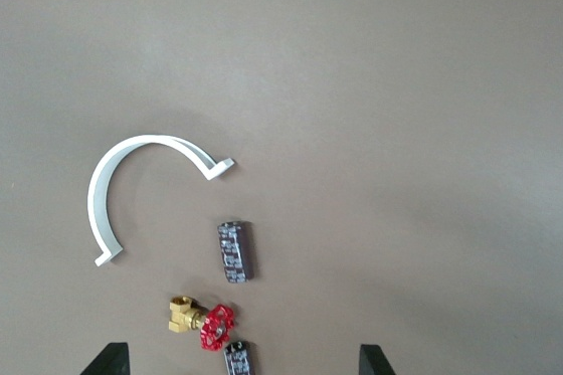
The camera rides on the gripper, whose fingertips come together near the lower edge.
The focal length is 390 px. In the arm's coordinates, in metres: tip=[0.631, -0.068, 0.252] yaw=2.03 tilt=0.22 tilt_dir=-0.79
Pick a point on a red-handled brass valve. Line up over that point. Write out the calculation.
Red-handled brass valve: at (219, 320)
Going straight down, the gripper lands at: (309, 239)
Error right in the picture ≈ -0.091 m
Error up in the picture ≈ -0.082 m
Picture right, in the arm's axes = (cos(yaw), sin(yaw)) = (cos(2.03), sin(2.03)) = (-0.443, 0.896)
Picture up, in the arm's axes = (-sin(yaw), cos(yaw)) = (-0.896, -0.443)
Move = error right · picture right + error up · picture up = -0.091 · (-0.443, 0.896) + (-0.082) · (-0.896, -0.443) = (0.114, -0.045) m
Goal = tip + move = (0.631, -0.068) + (0.114, -0.045) = (0.745, -0.113) m
Distance to move = √(0.114² + (-0.045)²) = 0.123 m
Already lined up (within 0.02 m)? 0.123 ≥ 0.02, so no
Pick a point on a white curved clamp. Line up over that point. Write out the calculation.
White curved clamp: at (99, 186)
Going straight down, the gripper lands at: (309, 239)
Error right in the picture ≈ -0.233 m
Error up in the picture ≈ 0.058 m
Picture right, in the arm's axes = (cos(yaw), sin(yaw)) = (cos(2.03), sin(2.03)) = (-0.443, 0.896)
Picture up, in the arm's axes = (-sin(yaw), cos(yaw)) = (-0.896, -0.443)
Move = error right · picture right + error up · picture up = -0.233 · (-0.443, 0.896) + 0.058 · (-0.896, -0.443) = (0.051, -0.234) m
Goal = tip + move = (0.631, -0.068) + (0.051, -0.234) = (0.682, -0.302) m
Distance to move = √(0.051² + (-0.234)²) = 0.239 m
Already lined up (within 0.02 m)? 0.239 ≥ 0.02, so no
